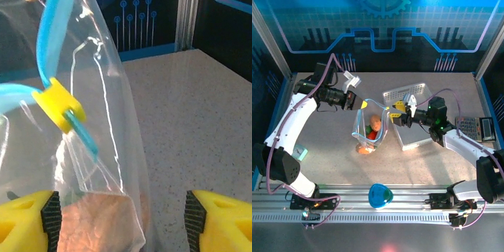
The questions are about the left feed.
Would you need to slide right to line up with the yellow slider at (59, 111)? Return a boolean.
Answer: False
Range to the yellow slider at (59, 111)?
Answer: Estimated at 8.0 centimeters.
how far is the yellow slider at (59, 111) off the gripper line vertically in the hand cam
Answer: Just 3.4 centimeters up.
